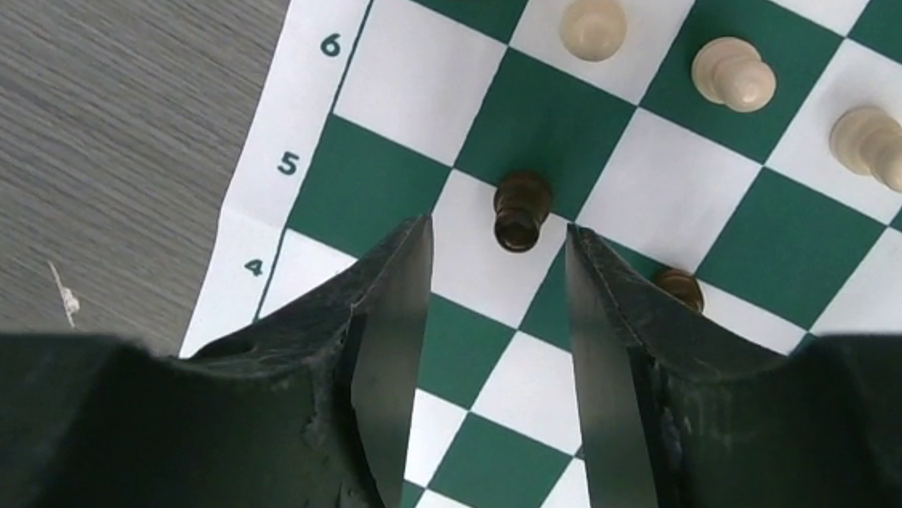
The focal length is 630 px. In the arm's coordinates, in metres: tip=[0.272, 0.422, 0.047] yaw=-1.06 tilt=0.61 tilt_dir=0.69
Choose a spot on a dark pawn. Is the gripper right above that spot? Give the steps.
Dark pawn: pixel (521, 213)
Going straight down, the gripper lands at: (496, 238)
Error right in the picture ~ 0.006 m
Error up in the picture ~ 0.006 m
Picture right, in the arm's axes = (cos(yaw), sin(yaw)) = (cos(-1.06), sin(-1.06)) = (0.489, -0.872)
Picture up, in the arm's axes = (-sin(yaw), cos(yaw)) = (0.872, 0.489)
Move = error right * picture right + error up * picture up = 0.006 * (0.489, -0.872) + 0.006 * (0.872, 0.489) = (0.008, -0.002) m
New position = tip + move = (0.272, 0.422) + (0.008, -0.002) = (0.280, 0.420) m
Distance to move = sqrt(0.008**2 + (-0.002)**2) = 0.008 m
Lined up (within 0.02 m)? 0.008 < 0.02, so yes
